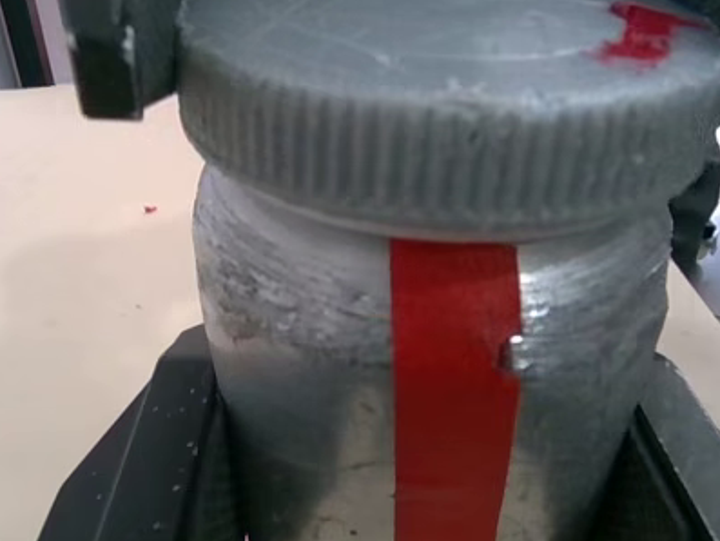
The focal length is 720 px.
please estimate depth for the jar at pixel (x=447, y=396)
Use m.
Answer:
0.056
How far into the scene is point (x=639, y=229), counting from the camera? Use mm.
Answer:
59
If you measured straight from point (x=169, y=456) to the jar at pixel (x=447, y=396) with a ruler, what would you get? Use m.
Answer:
0.026
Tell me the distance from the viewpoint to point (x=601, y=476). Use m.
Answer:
0.068
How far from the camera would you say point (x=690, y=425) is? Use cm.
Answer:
6.7
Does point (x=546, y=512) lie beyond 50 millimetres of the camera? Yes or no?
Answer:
yes
